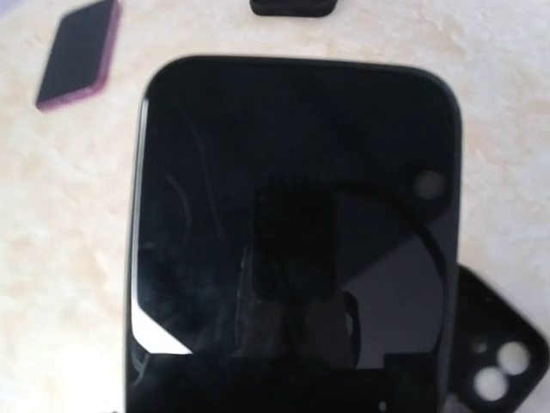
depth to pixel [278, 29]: 34.9 centimetres
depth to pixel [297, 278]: 8.8 centimetres
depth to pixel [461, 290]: 21.2 centimetres
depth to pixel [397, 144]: 8.9 centimetres
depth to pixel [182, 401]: 8.6 centimetres
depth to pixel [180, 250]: 8.9 centimetres
